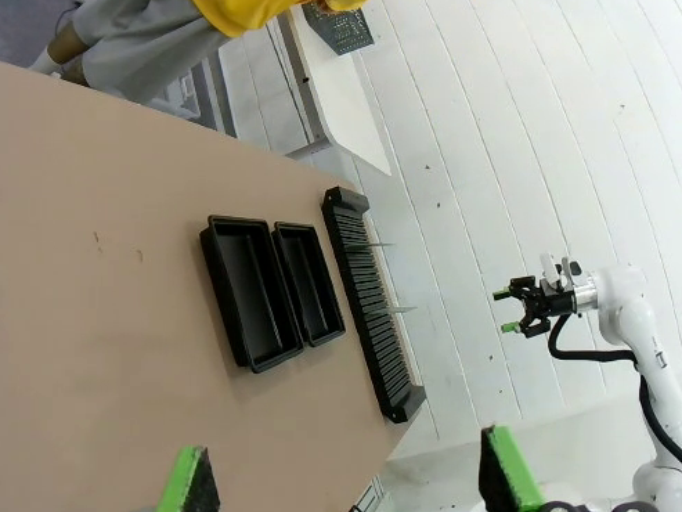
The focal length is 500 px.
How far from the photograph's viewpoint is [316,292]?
0.818 meters

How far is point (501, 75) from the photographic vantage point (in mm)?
2016

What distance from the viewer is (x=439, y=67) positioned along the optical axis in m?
2.116

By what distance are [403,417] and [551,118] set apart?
1551 millimetres

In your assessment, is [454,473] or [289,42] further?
[454,473]

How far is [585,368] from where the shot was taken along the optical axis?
1847 millimetres

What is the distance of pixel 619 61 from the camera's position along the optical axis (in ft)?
5.961

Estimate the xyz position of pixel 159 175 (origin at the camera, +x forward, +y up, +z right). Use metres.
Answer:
(0.544, 0.094, -0.207)

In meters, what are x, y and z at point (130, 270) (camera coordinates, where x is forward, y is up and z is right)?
(0.456, -0.012, -0.203)

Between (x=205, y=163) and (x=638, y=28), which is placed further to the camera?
(x=638, y=28)

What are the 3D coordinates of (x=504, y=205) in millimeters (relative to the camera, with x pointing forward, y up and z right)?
(2000, 216, 675)

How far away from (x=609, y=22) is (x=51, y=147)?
2227 mm

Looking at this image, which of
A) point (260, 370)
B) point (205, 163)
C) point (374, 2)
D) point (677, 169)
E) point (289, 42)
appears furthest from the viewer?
point (374, 2)

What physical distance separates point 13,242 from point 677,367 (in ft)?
7.116

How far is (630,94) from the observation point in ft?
5.927

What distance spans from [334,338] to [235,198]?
0.870 ft

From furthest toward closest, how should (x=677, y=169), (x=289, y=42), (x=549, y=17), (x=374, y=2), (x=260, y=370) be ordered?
(x=374, y=2) → (x=549, y=17) → (x=677, y=169) → (x=289, y=42) → (x=260, y=370)

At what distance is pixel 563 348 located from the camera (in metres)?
1.901

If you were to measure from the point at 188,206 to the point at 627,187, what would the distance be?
184.9 cm

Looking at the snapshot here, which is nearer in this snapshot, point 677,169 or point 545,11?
point 677,169

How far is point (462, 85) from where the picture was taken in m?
2.080

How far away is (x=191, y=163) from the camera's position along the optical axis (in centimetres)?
61.2

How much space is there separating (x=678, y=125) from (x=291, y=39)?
1.610 m
